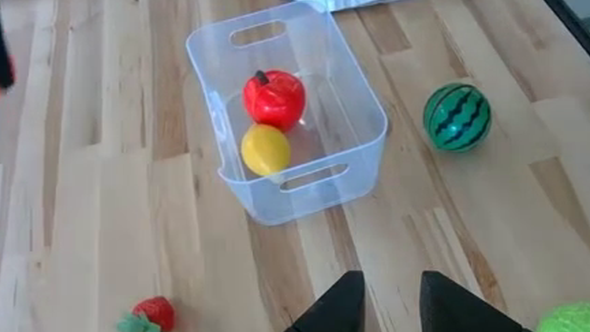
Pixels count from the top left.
If your eyes travel down the frame, which of the striped green watermelon or the strawberry seen at (148, 323) is the final one they meet?
the strawberry
Which way, right or left in the image, would the yellow lemon be shoved if the striped green watermelon were pushed straight into it?
left
If the arm on the image's left takes whichever of the two is further left, which does it take, the striped green watermelon or the yellow lemon?
the yellow lemon
Hit the strawberry seen at (148, 323) from its right side, as seen in the image: would it move toward the picture's middle?
no
Between the strawberry seen at (148, 323) and the image centre, which has the larger pixel x-coordinate, the object or the centre?
the centre
